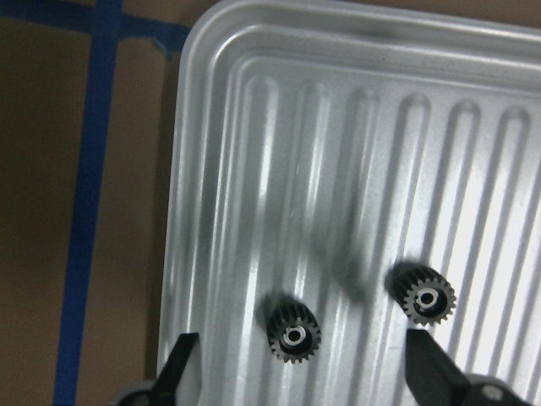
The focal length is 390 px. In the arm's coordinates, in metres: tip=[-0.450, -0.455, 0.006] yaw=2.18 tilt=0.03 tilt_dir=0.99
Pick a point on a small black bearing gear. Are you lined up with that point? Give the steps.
Small black bearing gear: pixel (293, 333)
Where the gripper would land: (302, 347)
Error right in the picture ~ -0.004 m
Error up in the picture ~ 0.004 m
Picture right, in the arm's axes = (cos(yaw), sin(yaw)) = (cos(2.18), sin(2.18)) = (-0.572, 0.820)
Picture up, in the arm's axes = (-sin(yaw), cos(yaw)) = (-0.820, -0.572)
Move = error right * picture right + error up * picture up = -0.004 * (-0.572, 0.820) + 0.004 * (-0.820, -0.572) = (-0.001, -0.006) m
Goal = tip + move = (-0.450, -0.455) + (-0.001, -0.006) = (-0.451, -0.461) m
Length of the move = sqrt((-0.001)**2 + (-0.006)**2) = 0.006 m
Lined up (within 0.02 m)? 0.006 < 0.02, so yes
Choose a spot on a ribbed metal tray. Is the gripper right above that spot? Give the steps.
Ribbed metal tray: pixel (353, 139)
Where the gripper would land: (302, 347)
Error right in the picture ~ 0.022 m
Error up in the picture ~ 0.084 m
Picture right, in the arm's axes = (cos(yaw), sin(yaw)) = (cos(2.18), sin(2.18)) = (-0.572, 0.820)
Picture up, in the arm's axes = (-sin(yaw), cos(yaw)) = (-0.820, -0.572)
Move = error right * picture right + error up * picture up = 0.022 * (-0.572, 0.820) + 0.084 * (-0.820, -0.572) = (-0.081, -0.030) m
Goal = tip + move = (-0.450, -0.455) + (-0.081, -0.030) = (-0.531, -0.485) m
Length of the move = sqrt((-0.081)**2 + (-0.030)**2) = 0.086 m
Lined up (within 0.02 m)? 0.086 >= 0.02, so no
